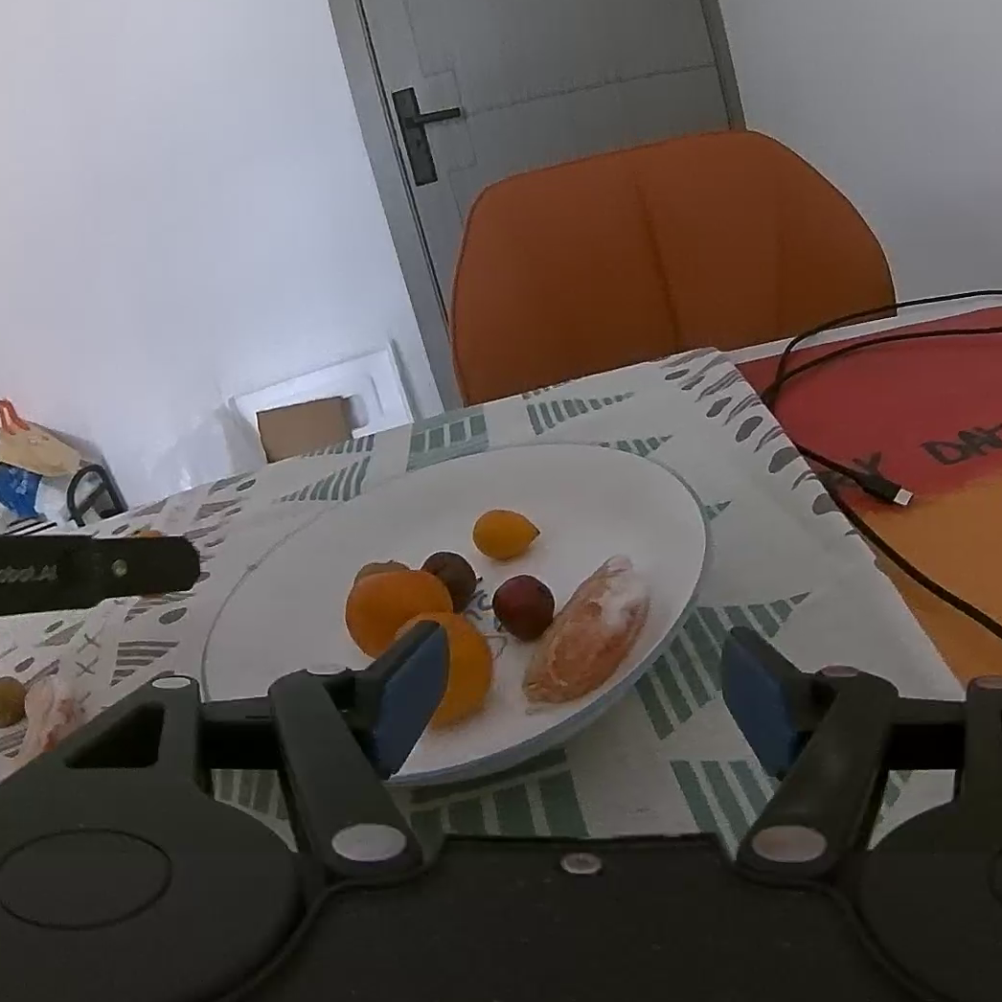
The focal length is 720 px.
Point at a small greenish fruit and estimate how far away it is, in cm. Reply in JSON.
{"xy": [6, 698], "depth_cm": 28.4}
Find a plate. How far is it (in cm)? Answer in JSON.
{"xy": [638, 505], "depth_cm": 29.6}
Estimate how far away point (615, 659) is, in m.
0.235
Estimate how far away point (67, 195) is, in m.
1.413
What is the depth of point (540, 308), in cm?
72.5
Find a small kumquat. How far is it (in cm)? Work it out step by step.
Position in the image: (506, 534)
Edges: (478, 518), (528, 551)
Size in pixels = √((528 - 478)² + (551 - 518)²) = 60 px
Actual size ≈ 2.7 cm
Distance from the camera = focal length · actual size / size in pixels = 720 · 2.7 / 60 = 32.4 cm
